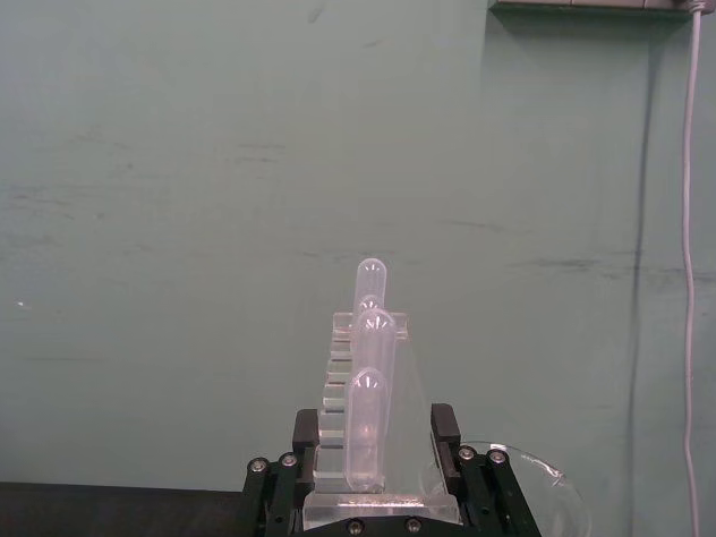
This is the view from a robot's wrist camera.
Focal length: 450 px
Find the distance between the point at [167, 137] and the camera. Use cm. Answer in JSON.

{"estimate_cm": 57.4}

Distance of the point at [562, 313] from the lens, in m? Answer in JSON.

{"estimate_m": 0.654}

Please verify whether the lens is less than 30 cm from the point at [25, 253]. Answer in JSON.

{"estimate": false}

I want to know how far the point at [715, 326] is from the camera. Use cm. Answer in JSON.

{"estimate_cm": 66.6}

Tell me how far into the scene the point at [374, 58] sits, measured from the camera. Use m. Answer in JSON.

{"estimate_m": 0.553}

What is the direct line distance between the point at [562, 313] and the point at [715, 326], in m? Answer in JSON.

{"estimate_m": 0.238}

